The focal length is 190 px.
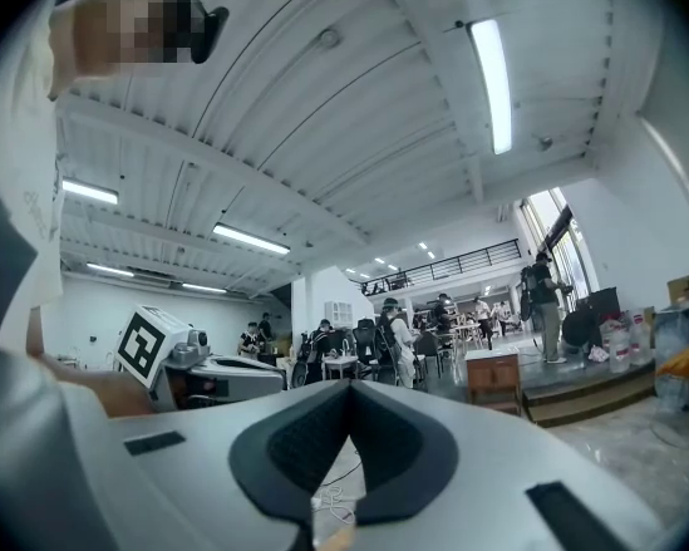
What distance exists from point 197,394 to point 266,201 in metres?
2.652

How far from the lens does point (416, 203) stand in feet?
8.957

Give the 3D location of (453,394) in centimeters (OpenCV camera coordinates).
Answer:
(156.1, 169.3, 216.5)

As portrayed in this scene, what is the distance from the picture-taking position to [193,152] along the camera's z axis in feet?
4.163

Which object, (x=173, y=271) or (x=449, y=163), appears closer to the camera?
(x=449, y=163)

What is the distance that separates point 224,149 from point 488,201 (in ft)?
11.150

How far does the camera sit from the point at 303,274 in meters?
4.562

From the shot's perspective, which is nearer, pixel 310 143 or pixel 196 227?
pixel 310 143

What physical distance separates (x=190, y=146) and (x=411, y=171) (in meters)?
2.387

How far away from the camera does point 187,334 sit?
178mm

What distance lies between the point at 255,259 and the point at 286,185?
219.7 centimetres

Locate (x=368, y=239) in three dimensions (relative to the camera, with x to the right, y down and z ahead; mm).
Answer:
(454, -697, 3517)

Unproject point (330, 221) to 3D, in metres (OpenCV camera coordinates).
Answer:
(-0.210, -0.823, 2.786)

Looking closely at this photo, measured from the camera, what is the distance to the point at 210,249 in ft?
9.967

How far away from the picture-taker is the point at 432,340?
9.569 ft

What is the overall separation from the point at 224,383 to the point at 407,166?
247.9cm

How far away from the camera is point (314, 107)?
49.60 inches

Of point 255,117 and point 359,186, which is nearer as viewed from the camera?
point 255,117

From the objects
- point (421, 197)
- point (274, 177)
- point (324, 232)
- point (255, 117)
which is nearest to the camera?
point (255, 117)

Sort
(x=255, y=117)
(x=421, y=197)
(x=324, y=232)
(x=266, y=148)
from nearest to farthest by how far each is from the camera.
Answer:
1. (x=255, y=117)
2. (x=266, y=148)
3. (x=421, y=197)
4. (x=324, y=232)

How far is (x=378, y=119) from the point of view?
4.685 feet

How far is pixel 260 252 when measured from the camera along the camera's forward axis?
12.543 feet

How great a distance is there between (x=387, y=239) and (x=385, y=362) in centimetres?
210.0
